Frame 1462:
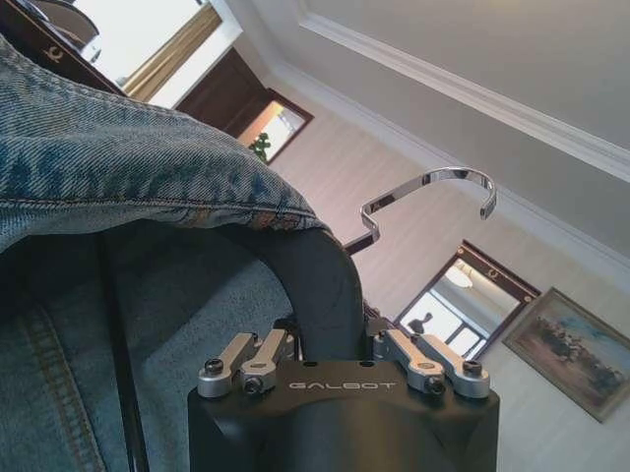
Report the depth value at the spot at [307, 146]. 4.55 meters
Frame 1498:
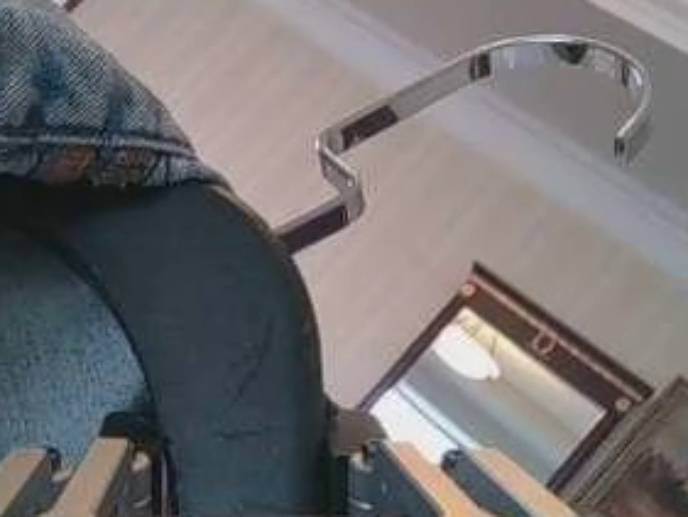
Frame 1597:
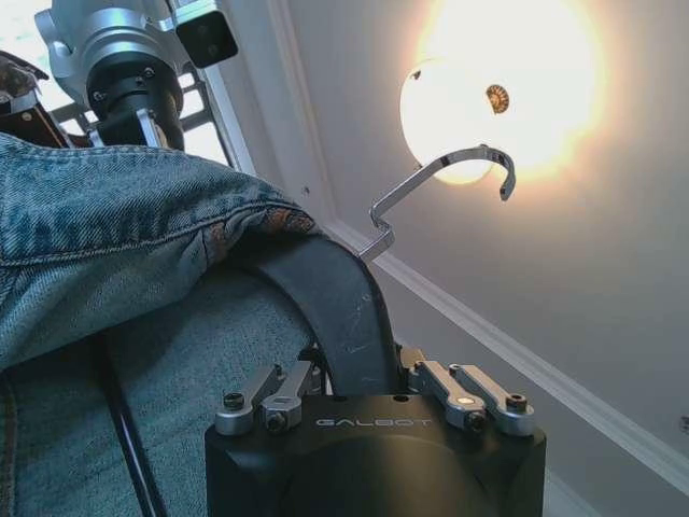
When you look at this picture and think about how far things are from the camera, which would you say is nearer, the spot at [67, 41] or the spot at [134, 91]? the spot at [134, 91]
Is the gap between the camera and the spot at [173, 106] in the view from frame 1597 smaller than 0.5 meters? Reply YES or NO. YES
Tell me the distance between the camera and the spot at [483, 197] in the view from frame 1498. 3.87 meters
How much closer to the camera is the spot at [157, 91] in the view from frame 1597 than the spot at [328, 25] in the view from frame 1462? 3.33 meters
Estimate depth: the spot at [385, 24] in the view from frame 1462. 3.02 meters
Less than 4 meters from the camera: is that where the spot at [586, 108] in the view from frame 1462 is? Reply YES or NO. YES
